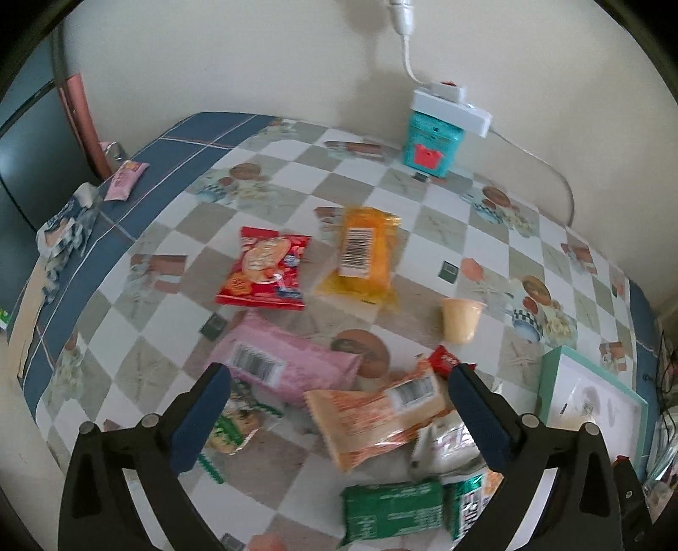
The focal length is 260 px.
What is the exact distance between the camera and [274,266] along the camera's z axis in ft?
0.70

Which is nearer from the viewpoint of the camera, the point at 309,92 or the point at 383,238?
the point at 383,238

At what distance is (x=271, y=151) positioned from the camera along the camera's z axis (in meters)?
0.36

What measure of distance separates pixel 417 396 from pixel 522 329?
0.17 m

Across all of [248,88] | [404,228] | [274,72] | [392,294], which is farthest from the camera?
[248,88]

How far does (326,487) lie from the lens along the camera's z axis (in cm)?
15.8

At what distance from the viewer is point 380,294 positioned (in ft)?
0.73

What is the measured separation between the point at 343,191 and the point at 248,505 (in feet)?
1.15

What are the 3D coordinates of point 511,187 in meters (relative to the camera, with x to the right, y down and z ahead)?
(0.304, -0.181, 0.356)

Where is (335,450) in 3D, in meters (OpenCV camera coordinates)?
(-0.002, 0.102, 0.146)

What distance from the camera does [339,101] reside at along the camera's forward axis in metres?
0.38

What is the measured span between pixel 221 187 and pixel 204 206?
0.04 m

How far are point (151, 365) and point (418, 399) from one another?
234 mm

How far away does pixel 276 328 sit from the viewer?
0.617 feet

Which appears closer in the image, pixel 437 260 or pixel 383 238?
pixel 383 238

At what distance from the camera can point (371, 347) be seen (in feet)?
0.72

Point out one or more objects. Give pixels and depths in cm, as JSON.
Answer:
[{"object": "snack packets", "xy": [373, 416], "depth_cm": 15.0}]

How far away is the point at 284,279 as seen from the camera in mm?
216
